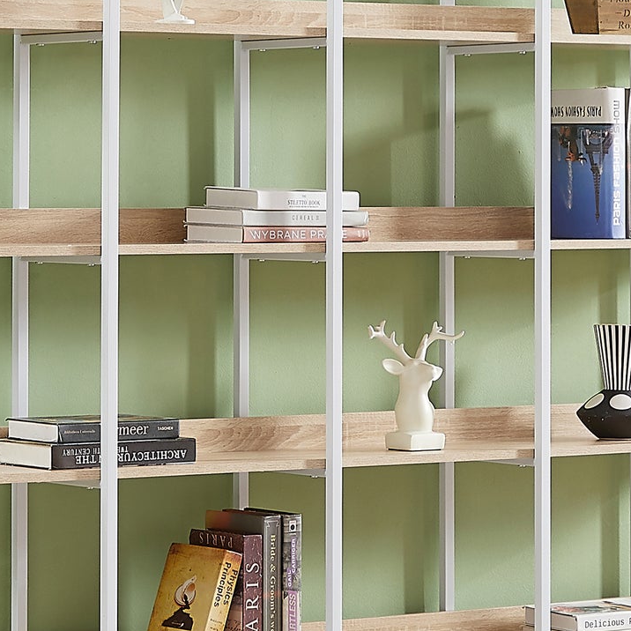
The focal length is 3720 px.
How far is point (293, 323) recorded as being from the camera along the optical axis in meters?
7.41

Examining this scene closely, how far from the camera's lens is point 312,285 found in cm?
744

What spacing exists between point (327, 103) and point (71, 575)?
3.34 ft

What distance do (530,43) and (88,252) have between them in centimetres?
132

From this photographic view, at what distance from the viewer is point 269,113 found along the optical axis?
735cm

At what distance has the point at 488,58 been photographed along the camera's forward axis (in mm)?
7804

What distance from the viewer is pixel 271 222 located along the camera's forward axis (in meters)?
6.81

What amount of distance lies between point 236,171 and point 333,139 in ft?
1.49

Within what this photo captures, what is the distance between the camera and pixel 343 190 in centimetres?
741

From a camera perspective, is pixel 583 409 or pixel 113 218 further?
pixel 583 409

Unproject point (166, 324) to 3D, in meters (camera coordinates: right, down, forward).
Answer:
(-0.29, 0.02, 7.18)

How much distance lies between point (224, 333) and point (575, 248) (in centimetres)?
72

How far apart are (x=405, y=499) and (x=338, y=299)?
897 millimetres

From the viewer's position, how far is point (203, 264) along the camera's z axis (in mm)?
7239

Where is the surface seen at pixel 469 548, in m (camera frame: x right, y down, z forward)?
(0.32, 0.49, 7.81)

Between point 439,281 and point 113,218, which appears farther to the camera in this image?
point 439,281

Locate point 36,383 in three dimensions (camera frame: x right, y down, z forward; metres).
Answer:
(-0.52, 0.13, 6.98)

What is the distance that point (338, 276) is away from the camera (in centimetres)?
687

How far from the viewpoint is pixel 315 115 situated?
7459 millimetres

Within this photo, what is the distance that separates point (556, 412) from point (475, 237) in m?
0.51
